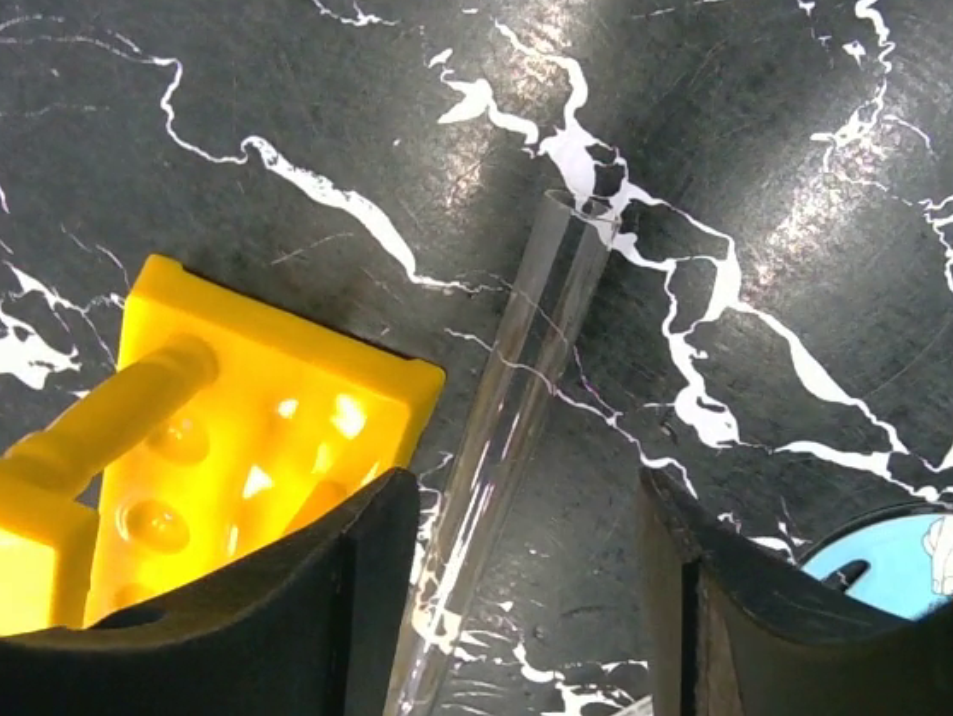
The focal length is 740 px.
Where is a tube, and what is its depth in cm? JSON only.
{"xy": [566, 255], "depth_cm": 17.6}
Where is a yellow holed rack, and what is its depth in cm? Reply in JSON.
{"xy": [253, 412], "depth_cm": 18.5}
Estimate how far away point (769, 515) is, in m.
0.202
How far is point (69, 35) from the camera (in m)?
0.164
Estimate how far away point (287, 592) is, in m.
0.083
